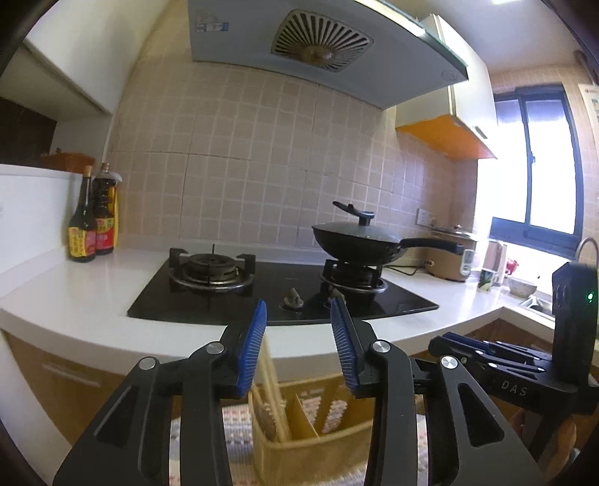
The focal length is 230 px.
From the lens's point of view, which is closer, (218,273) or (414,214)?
(218,273)

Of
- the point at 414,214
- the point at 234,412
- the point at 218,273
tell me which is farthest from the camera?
the point at 414,214

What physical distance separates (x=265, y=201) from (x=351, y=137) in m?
0.468

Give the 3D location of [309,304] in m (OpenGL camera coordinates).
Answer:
(0.020, -0.121, -0.482)

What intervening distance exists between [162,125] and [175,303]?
66.8 cm

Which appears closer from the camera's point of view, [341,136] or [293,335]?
[293,335]

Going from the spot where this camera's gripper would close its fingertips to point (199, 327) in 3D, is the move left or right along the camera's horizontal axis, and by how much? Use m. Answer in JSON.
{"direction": "left", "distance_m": 0.157}

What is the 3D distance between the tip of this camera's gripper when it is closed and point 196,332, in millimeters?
254

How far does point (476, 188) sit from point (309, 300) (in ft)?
3.944

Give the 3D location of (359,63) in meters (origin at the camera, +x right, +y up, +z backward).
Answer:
(0.221, 0.678, -0.622)

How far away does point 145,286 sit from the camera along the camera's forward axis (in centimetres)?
41.5

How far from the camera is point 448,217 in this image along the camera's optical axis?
120.1cm

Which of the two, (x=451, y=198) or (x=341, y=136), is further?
(x=451, y=198)

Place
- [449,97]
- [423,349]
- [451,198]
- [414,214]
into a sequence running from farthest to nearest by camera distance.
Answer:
[451,198]
[414,214]
[449,97]
[423,349]

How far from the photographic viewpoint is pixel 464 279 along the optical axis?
890mm

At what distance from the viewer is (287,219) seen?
0.874m

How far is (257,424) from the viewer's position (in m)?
0.146

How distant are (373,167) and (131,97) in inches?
42.36

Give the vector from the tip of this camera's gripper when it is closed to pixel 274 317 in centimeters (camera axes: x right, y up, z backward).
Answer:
(-4.5, -9.0, -26.4)

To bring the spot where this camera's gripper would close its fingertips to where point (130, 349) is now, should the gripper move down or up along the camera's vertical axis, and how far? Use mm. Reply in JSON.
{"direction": "down", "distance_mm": 99}

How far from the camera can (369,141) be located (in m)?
0.925

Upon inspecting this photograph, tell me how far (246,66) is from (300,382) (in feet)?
3.292

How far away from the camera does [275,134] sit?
79.2 cm

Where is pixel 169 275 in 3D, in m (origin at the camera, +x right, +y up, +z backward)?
(-0.318, -0.067, -0.494)

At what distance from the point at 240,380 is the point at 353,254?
558 millimetres

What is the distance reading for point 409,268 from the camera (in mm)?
1053

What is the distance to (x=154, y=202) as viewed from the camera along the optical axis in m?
0.692
